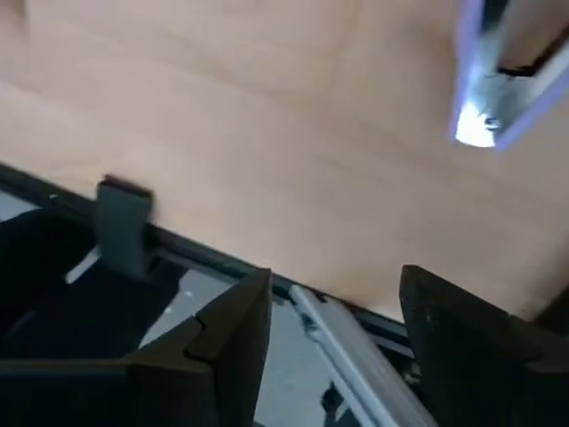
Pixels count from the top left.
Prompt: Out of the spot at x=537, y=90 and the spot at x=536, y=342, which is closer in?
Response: The spot at x=536, y=342

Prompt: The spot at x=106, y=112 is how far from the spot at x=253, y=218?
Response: 3.1 inches

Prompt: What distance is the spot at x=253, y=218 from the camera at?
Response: 7.2 inches

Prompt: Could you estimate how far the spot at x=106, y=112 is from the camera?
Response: 6.7 inches

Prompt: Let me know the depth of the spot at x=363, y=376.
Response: 6.6 inches

